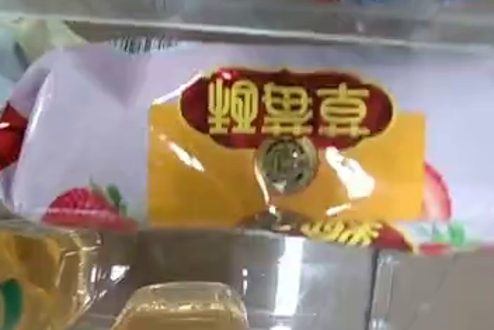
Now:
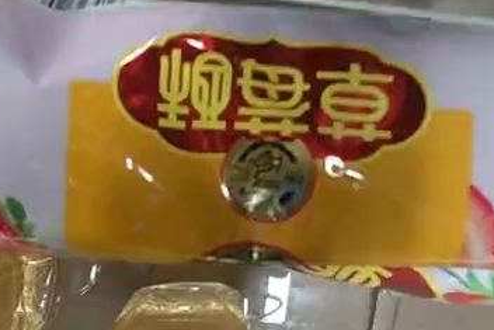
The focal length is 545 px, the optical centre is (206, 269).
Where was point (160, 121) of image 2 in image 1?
[210, 129]
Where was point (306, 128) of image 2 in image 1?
[311, 129]
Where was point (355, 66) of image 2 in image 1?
[343, 85]
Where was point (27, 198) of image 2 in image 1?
[121, 186]
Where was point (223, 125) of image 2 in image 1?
[254, 130]
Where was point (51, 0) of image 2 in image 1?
[125, 46]
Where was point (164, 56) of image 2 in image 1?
[211, 84]
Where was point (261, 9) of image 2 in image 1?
[275, 47]
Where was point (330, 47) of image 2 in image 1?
[325, 72]
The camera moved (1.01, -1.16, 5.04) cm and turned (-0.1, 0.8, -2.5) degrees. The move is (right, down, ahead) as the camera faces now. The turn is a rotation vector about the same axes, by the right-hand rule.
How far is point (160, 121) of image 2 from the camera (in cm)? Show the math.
Same point in image 1: (210, 129)
Lens distortion: small
With the camera's turn undone = (210, 129) rotated by (0.1, -0.8, 2.5) degrees = (209, 128)
Disparity in x = 209 - 160 = 49 px
Pixels from centre = 209 - 206 = 3 px
Depth = (focal length × move right - pixels from centre × move ahead) / disparity = (545 × 1.01 - 3 × 5.04) / 49 = (550.45 - 15.12) / 49 = 535.33 / 49 = 10.9 cm
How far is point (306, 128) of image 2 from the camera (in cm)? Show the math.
Same point in image 1: (311, 129)
Lens distortion: small
With the camera's turn undone = (311, 129) rotated by (0.1, -0.8, 2.5) degrees = (309, 133)
Disparity in y = 133 - 128 = 5 px, too small to triangulate
Depth by eye ≈ 10.7 cm
